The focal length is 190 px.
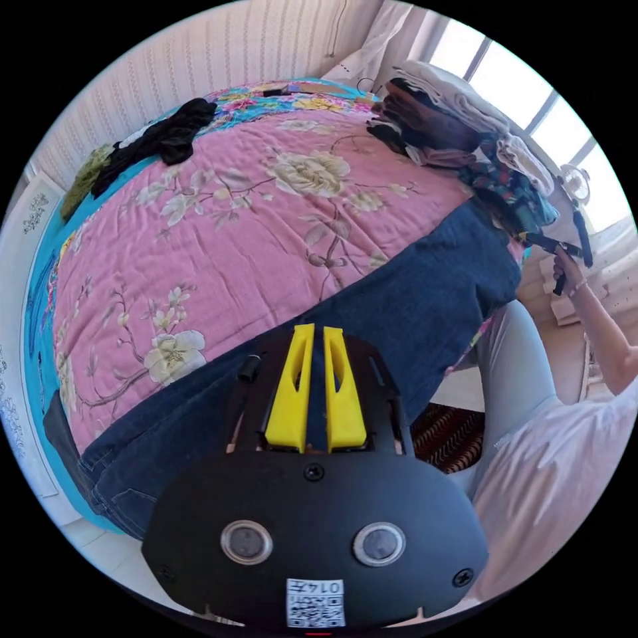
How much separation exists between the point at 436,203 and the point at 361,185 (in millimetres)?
181

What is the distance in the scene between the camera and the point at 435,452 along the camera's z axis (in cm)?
34.0

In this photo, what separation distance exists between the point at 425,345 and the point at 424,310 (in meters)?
0.048

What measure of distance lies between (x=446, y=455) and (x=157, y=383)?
21.86 inches

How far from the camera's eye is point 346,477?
0.045m

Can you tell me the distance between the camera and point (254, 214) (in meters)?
0.260

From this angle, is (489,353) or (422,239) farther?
(489,353)

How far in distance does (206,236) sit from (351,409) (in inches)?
12.07

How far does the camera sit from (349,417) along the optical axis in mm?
68

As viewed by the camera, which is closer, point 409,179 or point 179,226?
point 179,226

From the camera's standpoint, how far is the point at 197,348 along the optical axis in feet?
0.641

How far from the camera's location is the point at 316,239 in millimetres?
255

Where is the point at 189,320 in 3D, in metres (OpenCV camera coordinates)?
(-0.166, -0.008, 0.201)

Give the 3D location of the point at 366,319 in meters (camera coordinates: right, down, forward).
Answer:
(0.054, -0.009, 0.222)

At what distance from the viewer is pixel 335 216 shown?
0.882 ft

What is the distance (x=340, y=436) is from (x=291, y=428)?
0.061ft

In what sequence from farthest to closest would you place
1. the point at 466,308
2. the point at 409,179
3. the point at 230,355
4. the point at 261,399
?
1. the point at 409,179
2. the point at 466,308
3. the point at 230,355
4. the point at 261,399

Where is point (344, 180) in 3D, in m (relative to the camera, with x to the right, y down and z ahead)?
(0.044, -0.282, 0.295)

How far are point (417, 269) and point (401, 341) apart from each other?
117 millimetres

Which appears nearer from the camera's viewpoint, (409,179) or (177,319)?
(177,319)

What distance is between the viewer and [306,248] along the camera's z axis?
0.250 m

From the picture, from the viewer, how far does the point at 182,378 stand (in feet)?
0.576

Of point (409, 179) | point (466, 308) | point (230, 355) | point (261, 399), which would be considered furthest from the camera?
point (409, 179)
